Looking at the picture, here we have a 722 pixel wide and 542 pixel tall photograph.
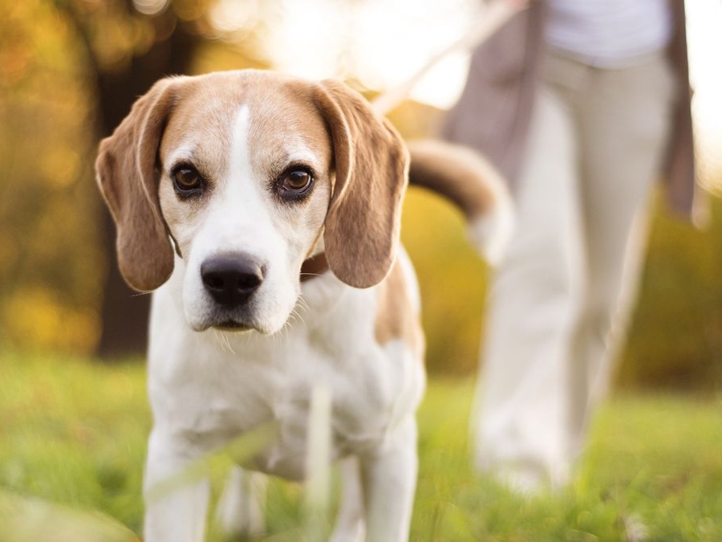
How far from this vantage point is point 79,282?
46.1 ft

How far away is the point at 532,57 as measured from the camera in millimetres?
3353

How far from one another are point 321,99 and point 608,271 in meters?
2.10

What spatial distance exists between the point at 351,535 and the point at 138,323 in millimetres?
6953

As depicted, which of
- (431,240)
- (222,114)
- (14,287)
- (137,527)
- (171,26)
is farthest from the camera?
(431,240)

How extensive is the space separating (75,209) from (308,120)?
11.8 m

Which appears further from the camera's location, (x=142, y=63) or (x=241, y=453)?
(x=142, y=63)

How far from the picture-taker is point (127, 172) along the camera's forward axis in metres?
2.04

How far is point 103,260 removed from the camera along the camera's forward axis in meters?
10.1

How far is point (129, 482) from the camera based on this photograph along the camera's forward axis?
3.01 metres

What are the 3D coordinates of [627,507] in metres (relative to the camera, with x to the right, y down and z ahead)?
(0.87, 0.77, 2.74)

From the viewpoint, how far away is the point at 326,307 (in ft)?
6.92

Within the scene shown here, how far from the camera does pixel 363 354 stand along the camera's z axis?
6.90ft

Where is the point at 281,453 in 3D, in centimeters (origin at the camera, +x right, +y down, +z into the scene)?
(-20, 46, 216)

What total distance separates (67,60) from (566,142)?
25.8ft

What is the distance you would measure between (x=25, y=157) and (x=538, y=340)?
1109 cm

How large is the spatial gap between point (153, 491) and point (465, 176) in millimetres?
1479

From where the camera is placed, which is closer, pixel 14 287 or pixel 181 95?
pixel 181 95

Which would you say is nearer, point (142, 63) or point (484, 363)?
point (484, 363)

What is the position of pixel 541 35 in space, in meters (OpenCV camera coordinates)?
(0.72, -0.93, 3.35)

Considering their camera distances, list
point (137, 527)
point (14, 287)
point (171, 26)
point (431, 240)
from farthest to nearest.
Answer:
1. point (431, 240)
2. point (14, 287)
3. point (171, 26)
4. point (137, 527)

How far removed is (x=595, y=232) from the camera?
145 inches

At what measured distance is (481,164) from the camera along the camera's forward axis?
2.99m
